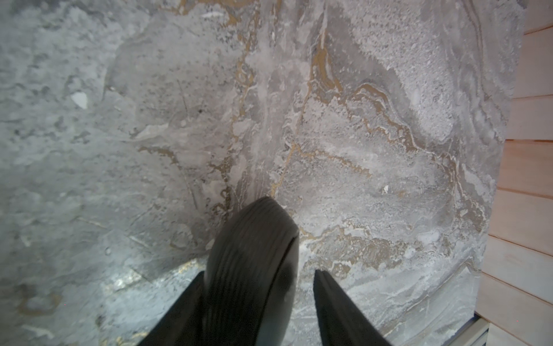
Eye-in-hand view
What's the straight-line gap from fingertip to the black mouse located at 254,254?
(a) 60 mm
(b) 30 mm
(b)
